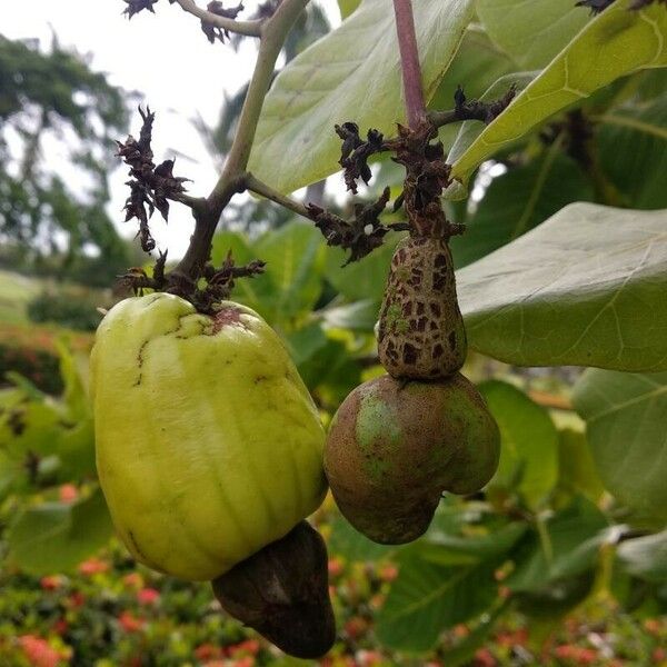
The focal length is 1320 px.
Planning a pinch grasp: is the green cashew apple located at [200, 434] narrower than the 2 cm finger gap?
no
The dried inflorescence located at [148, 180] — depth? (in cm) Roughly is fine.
Roughly 34 cm from the viewpoint.
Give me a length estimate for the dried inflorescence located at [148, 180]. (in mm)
I'd put the dried inflorescence located at [148, 180] at 36 mm.
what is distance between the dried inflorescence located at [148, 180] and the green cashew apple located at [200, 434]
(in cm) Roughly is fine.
Around 7 cm.
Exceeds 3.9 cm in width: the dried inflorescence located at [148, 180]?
no
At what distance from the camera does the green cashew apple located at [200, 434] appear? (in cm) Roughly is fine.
Roughly 33 cm from the viewpoint.
